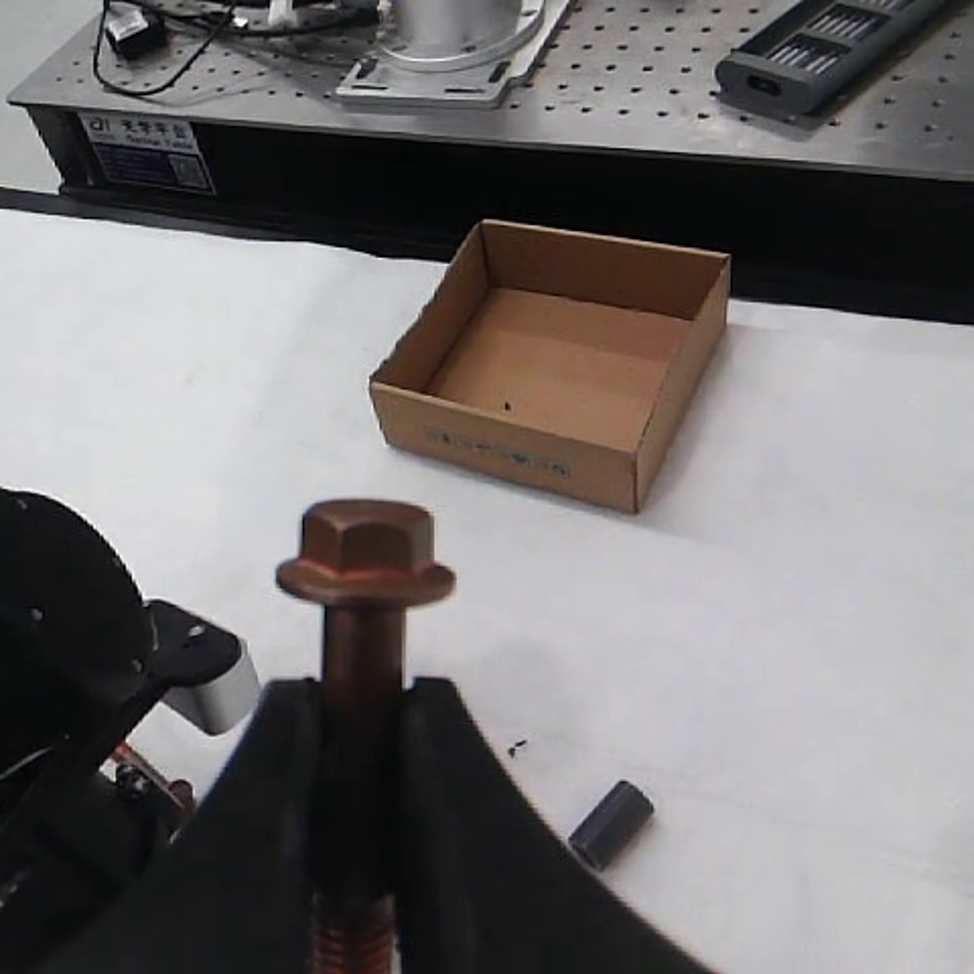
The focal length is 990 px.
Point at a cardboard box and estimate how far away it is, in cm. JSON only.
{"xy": [546, 370], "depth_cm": 57.9}
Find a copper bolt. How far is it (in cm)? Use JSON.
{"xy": [368, 567], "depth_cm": 10.2}
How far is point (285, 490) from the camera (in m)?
0.573
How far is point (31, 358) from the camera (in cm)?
70.6
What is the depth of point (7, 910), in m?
0.267
